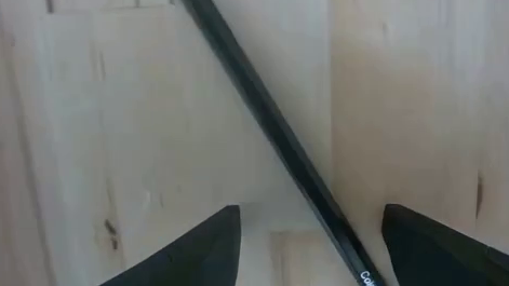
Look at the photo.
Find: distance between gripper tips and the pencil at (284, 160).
Estimated at 20 mm.
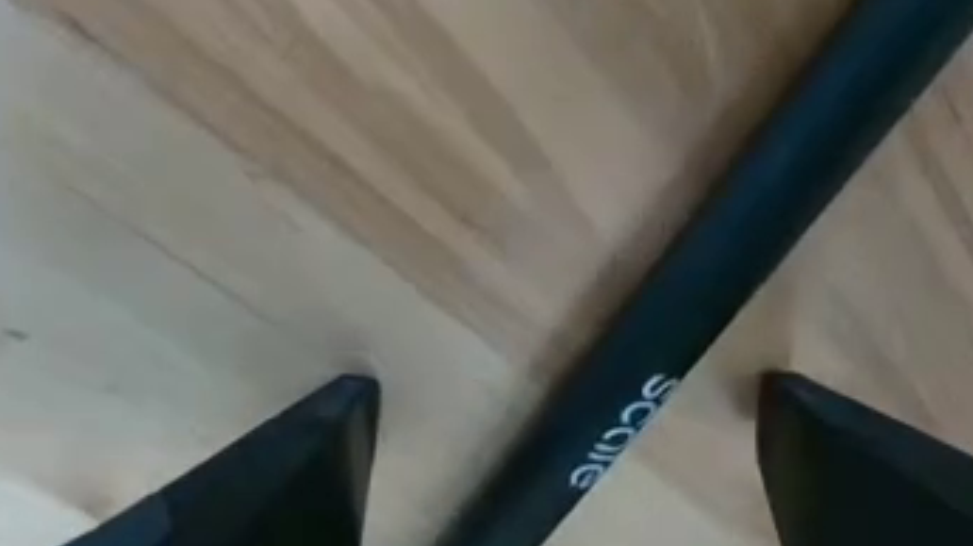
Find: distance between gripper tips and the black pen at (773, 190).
Estimated at 38 mm.
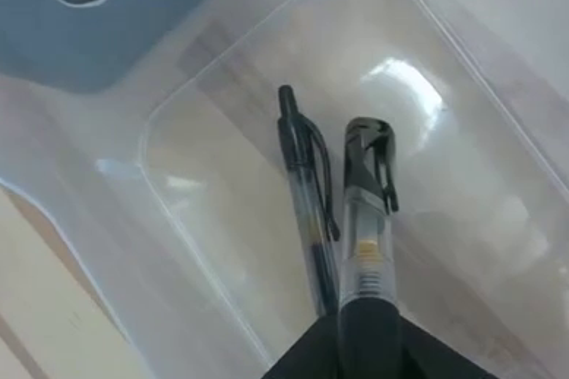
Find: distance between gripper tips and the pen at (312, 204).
Estimated at 69 mm.
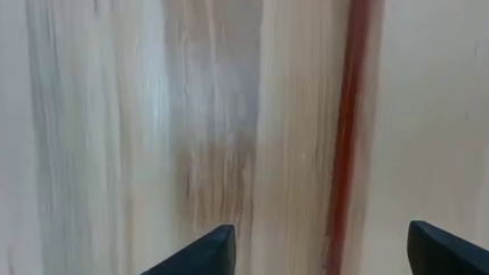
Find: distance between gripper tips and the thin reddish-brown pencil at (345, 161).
Estimated at 44 mm.
